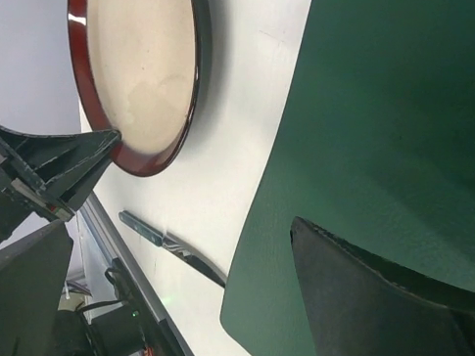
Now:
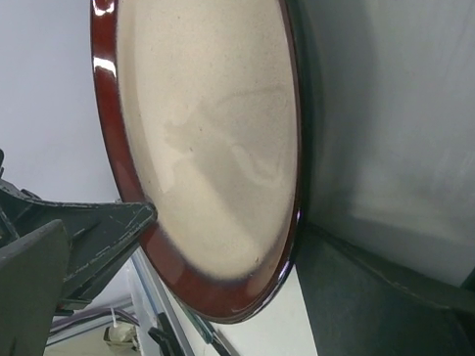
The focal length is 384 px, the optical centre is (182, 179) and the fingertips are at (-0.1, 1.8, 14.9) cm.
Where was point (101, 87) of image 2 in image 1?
[74, 37]
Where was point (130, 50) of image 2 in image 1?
[96, 19]
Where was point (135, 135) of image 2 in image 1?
[101, 80]
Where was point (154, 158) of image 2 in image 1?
[115, 94]
